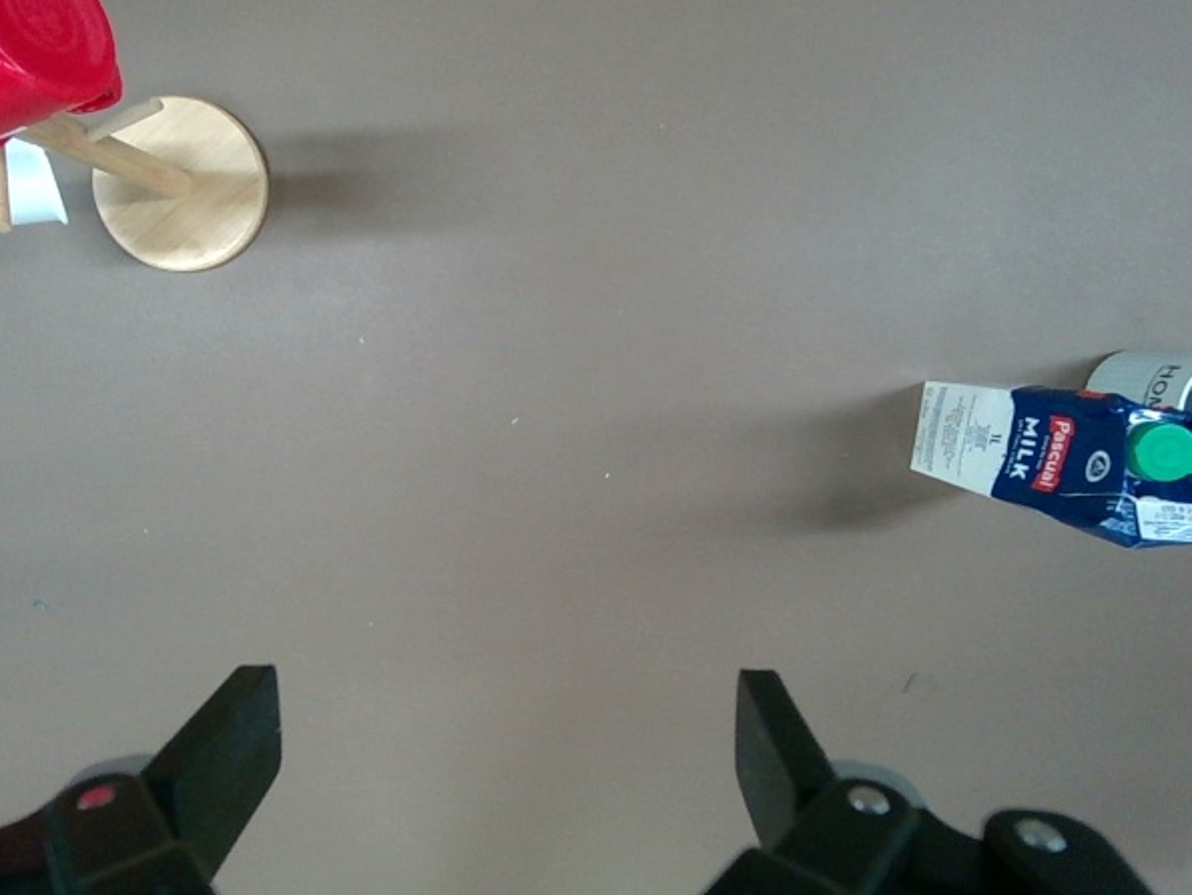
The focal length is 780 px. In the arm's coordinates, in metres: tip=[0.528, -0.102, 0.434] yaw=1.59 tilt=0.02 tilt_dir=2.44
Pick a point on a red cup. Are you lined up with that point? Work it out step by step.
Red cup: pixel (5, 31)
Going straight down, the gripper lands at: (535, 461)
Error right in the picture ≈ -0.188 m
Error up in the picture ≈ 0.200 m
Picture right, in the arm's axes = (cos(yaw), sin(yaw)) = (cos(1.59), sin(1.59)) = (-0.019, 1.000)
Picture up, in the arm's axes = (-sin(yaw), cos(yaw)) = (-1.000, -0.019)
Move = error right × picture right + error up × picture up = -0.188 × (-0.019, 1.000) + 0.200 × (-1.000, -0.019) = (-0.196, -0.192) m
New position = tip + move = (0.528, -0.102) + (-0.196, -0.192) = (0.332, -0.294) m
Length of the move = √((-0.196)² + (-0.192)²) = 0.274 m
Lined up (within 0.02 m)? 0.274 ≥ 0.02, so no
